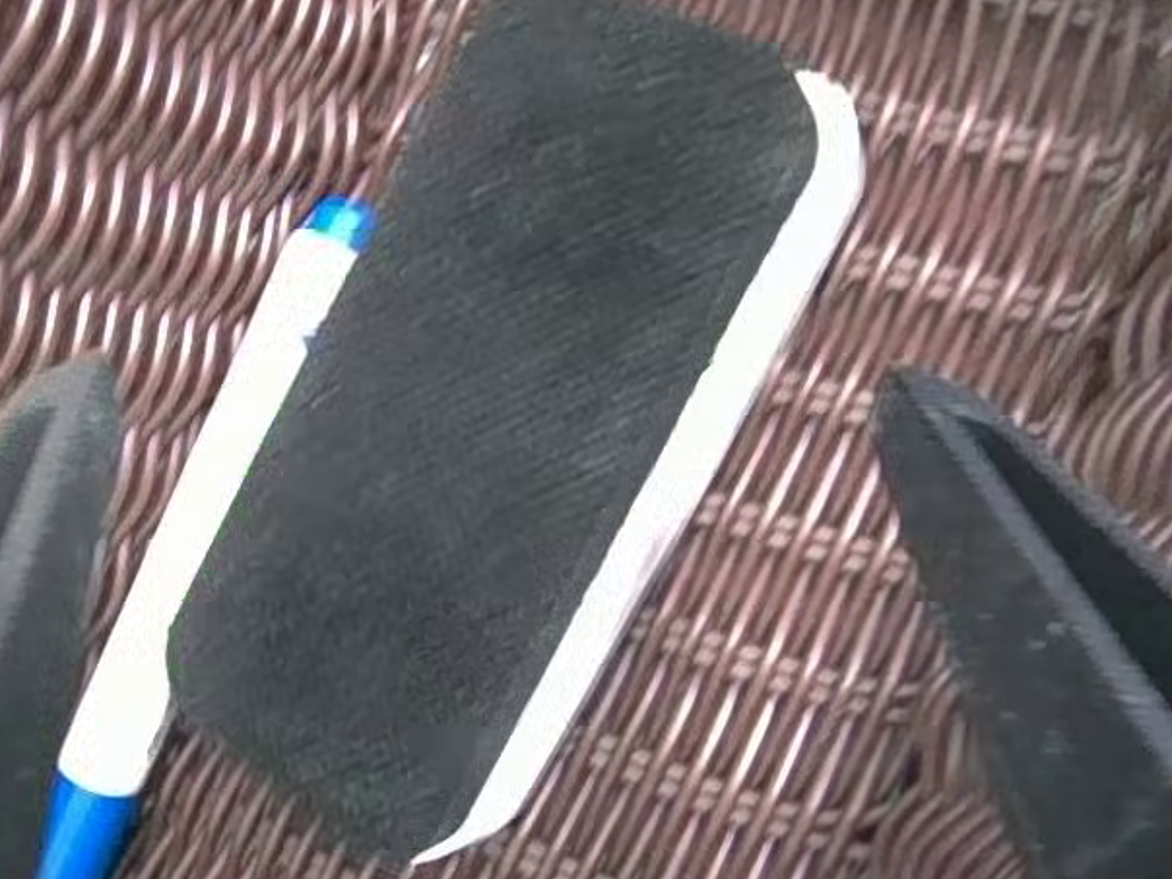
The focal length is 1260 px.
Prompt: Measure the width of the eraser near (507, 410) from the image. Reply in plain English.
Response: About 0.060 m, judging by the image.

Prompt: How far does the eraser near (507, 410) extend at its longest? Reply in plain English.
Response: Estimated 0.124 m.

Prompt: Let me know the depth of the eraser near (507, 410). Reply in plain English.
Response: About 0.175 m.

